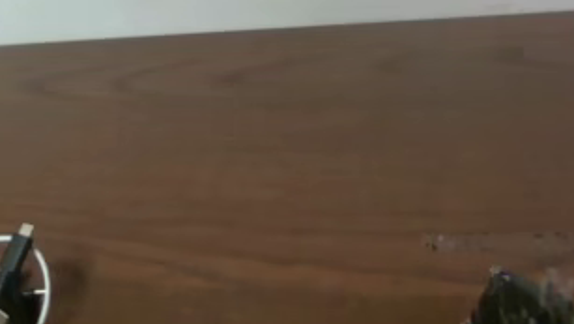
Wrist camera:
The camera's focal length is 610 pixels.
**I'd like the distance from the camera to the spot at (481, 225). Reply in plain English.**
It's about 14.0 inches away.

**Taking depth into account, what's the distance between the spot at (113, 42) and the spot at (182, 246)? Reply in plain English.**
About 12.8 inches, straight-line.

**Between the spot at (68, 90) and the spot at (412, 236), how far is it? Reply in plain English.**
I get 13.1 inches.

